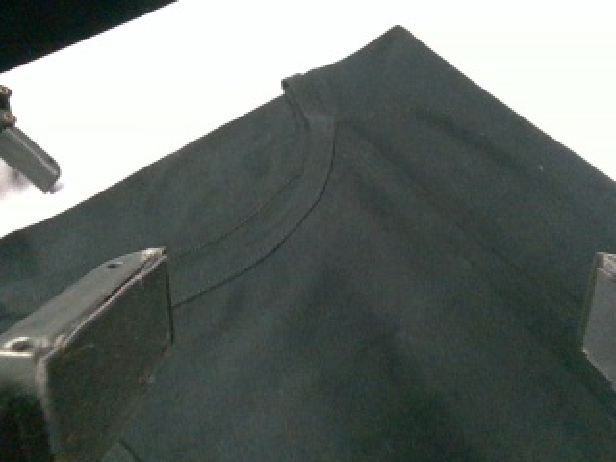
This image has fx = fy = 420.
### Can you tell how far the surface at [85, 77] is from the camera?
Somewhere near 14.6 in.

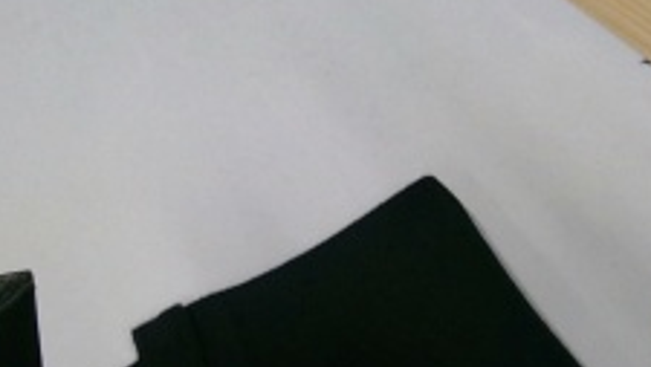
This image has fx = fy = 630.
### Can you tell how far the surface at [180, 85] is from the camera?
Somewhere near 9.6 in.

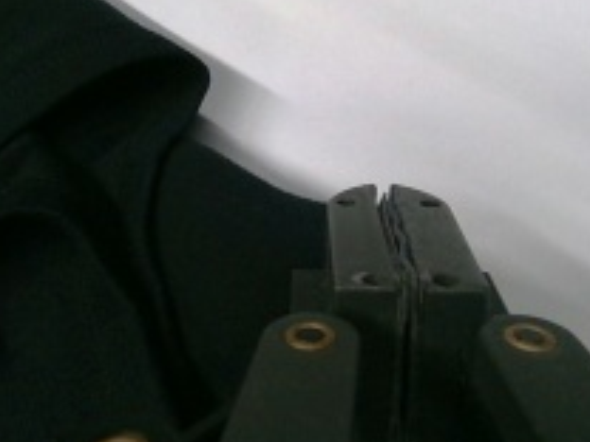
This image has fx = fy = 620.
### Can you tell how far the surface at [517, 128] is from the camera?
Somewhere near 6.1 in.

